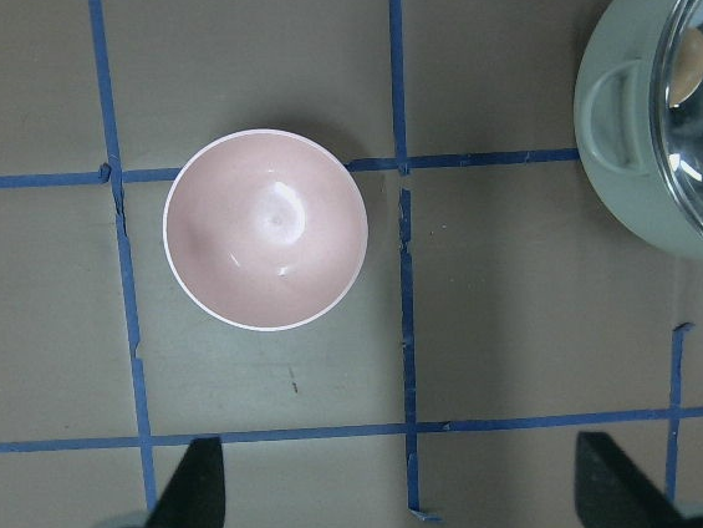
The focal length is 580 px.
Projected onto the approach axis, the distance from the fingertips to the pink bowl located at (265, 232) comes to 12.8 inches.
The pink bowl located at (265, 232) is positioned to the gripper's left.
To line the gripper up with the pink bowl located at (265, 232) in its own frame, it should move 3.3 inches left and 1.3 inches up.
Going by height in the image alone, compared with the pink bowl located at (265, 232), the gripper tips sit lower.
